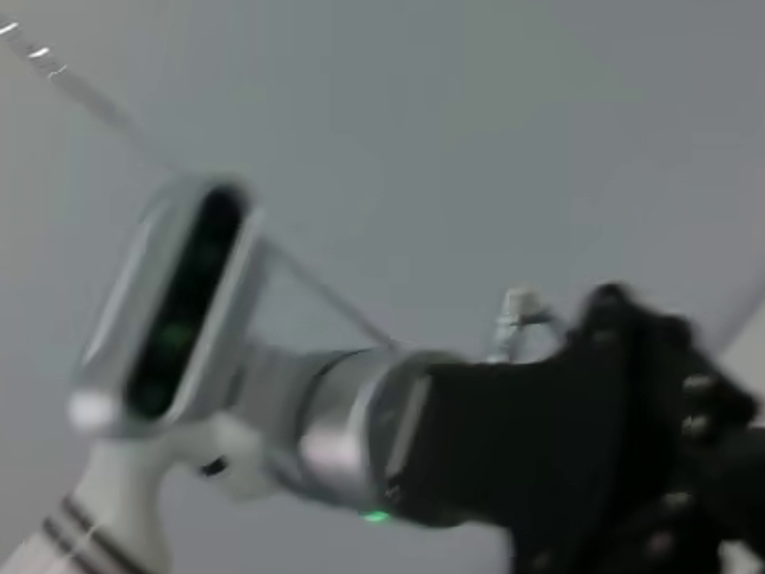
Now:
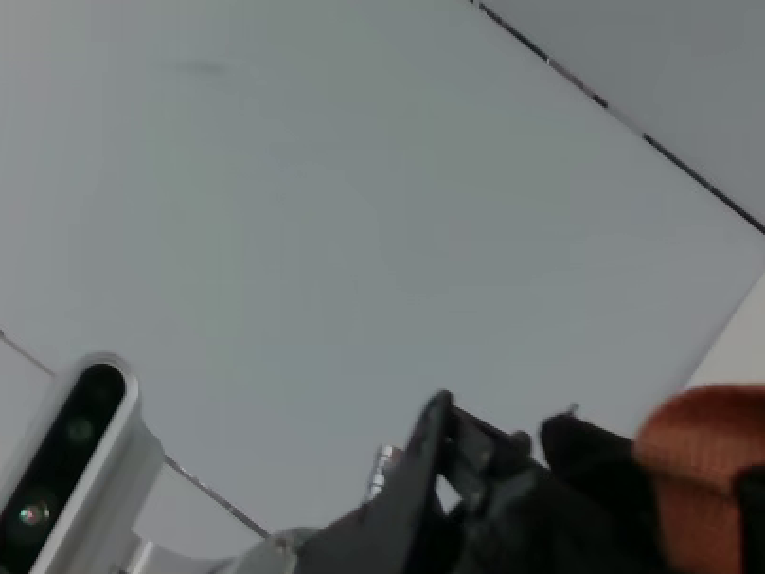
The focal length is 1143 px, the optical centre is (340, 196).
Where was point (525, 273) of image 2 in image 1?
[664, 109]
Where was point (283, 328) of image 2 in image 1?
[415, 153]
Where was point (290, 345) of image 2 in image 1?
[421, 170]
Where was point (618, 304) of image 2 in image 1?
[758, 144]
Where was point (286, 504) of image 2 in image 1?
[411, 320]
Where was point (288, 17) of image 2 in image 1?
out of view
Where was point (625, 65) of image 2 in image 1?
out of view
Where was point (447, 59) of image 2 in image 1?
out of view
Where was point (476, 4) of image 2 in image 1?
out of view
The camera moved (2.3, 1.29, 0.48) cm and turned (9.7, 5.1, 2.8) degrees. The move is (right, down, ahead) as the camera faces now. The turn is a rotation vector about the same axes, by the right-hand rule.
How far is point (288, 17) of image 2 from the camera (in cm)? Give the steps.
In image 1: out of view, so can't triangulate
Depth ≈ 84.6 cm
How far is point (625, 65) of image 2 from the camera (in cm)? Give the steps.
In image 1: out of view, so can't triangulate
Depth ≈ 80.0 cm
